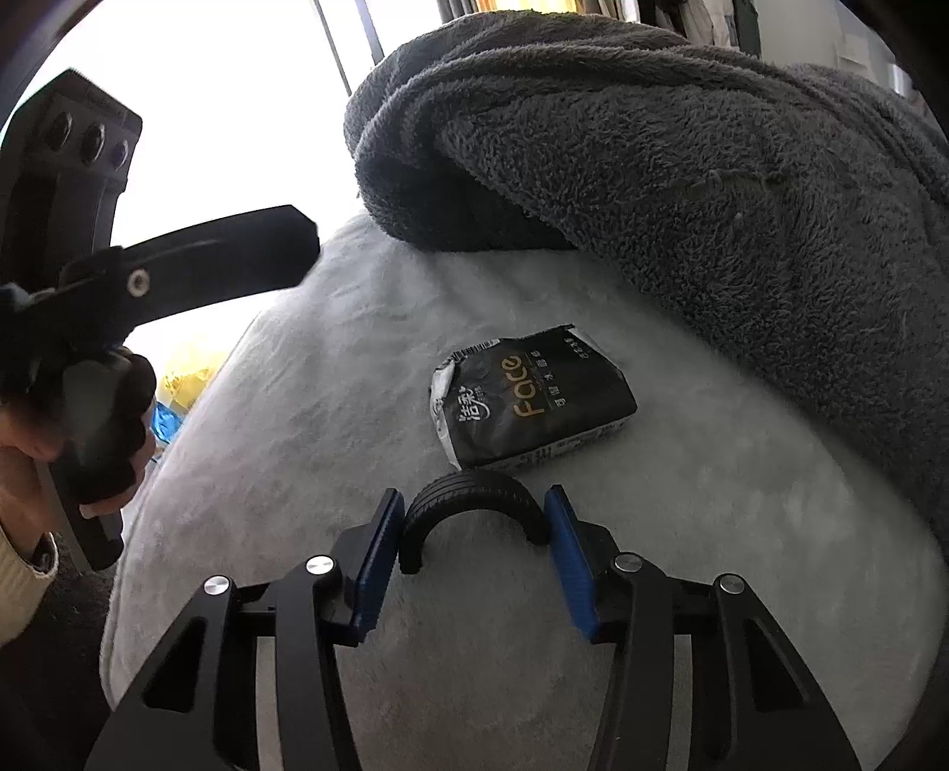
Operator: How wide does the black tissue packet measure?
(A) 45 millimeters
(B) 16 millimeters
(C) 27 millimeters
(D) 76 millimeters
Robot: (D) 76 millimeters
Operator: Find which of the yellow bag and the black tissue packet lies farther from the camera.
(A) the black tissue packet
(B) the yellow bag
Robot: (B) the yellow bag
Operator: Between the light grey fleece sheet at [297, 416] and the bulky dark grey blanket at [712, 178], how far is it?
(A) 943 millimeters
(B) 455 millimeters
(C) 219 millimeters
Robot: (C) 219 millimeters
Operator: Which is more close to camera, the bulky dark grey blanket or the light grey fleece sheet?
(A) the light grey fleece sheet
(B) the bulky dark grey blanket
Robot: (B) the bulky dark grey blanket
